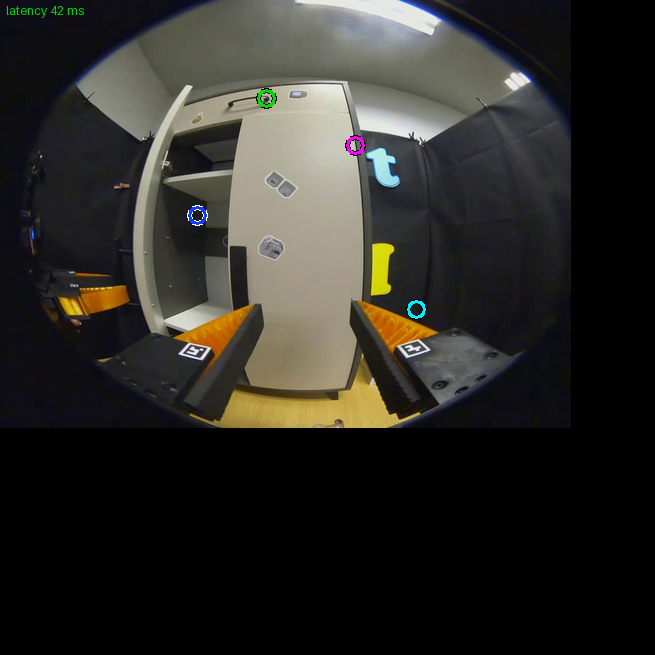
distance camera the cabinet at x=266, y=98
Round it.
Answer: 42 centimeters.
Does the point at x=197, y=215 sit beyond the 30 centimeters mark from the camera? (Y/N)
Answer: Y.
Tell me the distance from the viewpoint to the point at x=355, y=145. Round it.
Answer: 35 centimeters.
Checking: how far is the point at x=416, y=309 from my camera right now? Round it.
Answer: 80 centimeters.
